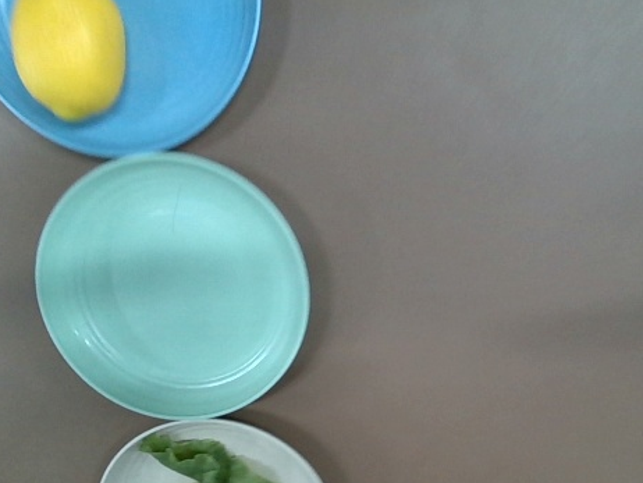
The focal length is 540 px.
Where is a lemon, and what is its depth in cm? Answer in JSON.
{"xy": [68, 36], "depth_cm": 29.5}
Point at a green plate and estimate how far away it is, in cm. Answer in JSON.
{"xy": [173, 274], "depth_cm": 37.8}
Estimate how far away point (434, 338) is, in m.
0.403
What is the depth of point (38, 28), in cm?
29.6
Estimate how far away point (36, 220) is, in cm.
37.9
